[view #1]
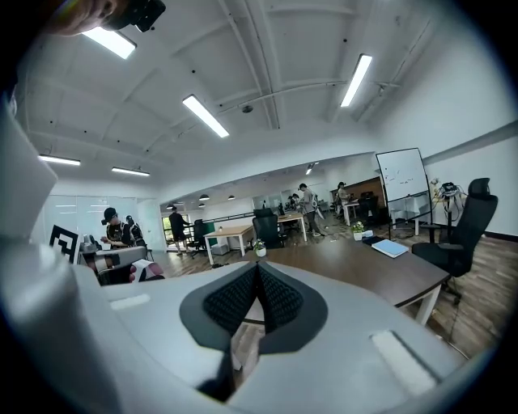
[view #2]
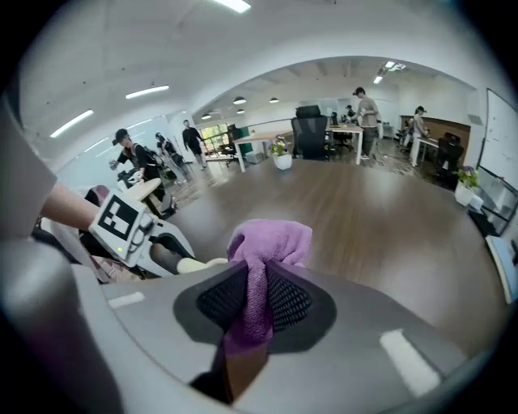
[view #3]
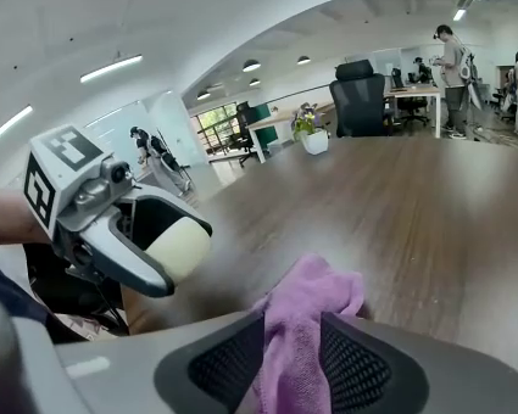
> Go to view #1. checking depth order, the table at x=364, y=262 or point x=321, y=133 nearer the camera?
table at x=364, y=262
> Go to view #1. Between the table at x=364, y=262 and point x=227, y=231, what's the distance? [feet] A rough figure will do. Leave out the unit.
9
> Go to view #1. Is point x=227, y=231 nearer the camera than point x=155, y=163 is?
yes
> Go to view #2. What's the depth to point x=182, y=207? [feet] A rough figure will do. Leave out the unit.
7
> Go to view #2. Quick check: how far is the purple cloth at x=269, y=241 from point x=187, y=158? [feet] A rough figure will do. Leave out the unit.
20
